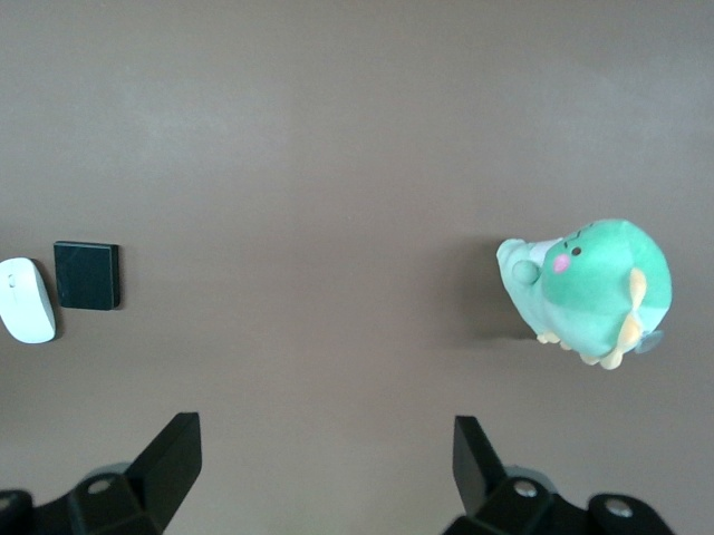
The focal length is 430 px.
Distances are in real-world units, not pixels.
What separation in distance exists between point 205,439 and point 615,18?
0.73 m

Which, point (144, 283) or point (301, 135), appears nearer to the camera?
point (301, 135)

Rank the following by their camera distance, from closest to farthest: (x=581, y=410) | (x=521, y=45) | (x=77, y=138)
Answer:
(x=521, y=45) → (x=77, y=138) → (x=581, y=410)

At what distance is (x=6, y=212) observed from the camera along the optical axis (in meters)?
0.54

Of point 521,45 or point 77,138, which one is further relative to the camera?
point 77,138

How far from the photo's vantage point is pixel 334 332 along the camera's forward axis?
558mm

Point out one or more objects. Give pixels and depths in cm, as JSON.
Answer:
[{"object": "toy", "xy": [589, 288], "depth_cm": 36.3}]

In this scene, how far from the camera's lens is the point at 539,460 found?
23.04 inches

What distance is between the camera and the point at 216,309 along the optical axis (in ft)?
1.83

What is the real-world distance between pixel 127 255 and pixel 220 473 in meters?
0.33

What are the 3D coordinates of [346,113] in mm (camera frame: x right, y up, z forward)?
(-16, 184, 507)

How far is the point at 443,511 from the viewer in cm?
60.4

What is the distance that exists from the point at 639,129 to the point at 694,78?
7.7 cm

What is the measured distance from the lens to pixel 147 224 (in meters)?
0.54

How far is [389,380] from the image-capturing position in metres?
0.57

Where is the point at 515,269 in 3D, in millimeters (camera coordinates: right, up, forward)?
(163, 0, 449)

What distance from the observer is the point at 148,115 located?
1.687ft

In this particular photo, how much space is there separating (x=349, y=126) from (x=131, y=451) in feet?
1.75
